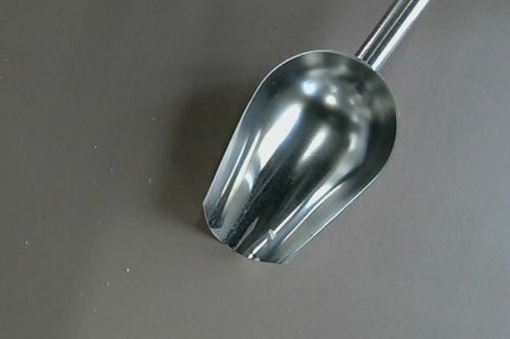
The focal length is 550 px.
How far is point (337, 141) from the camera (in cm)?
36.2
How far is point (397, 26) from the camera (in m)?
0.344
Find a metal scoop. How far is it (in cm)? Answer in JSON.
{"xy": [310, 145], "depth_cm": 36.5}
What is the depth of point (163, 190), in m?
0.378
